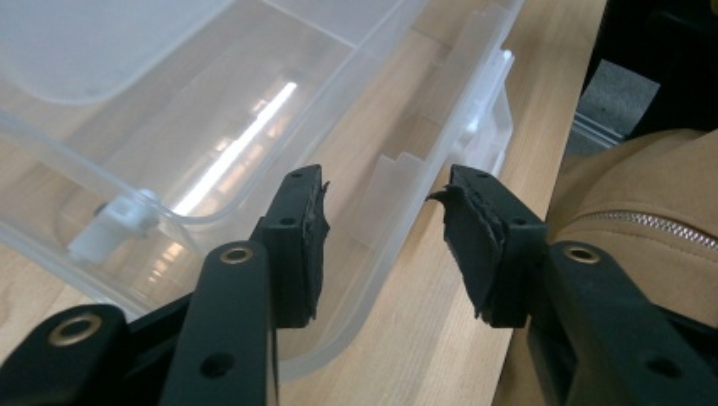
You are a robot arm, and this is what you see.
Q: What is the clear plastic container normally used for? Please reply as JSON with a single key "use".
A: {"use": "storing and organizing items"}
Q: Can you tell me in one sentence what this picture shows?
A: A black two-fingered gripper with worn pads is positioned around the edge of a clear plastic container on a light wooden table, with tan fabric and a zipper visible at the right.
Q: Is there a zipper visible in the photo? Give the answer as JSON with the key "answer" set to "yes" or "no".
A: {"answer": "yes"}
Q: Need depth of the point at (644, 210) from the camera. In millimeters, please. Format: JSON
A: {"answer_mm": 216}
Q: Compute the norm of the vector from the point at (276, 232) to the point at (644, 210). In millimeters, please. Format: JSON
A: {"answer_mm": 231}
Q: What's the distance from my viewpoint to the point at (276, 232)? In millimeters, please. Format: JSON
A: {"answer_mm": 81}
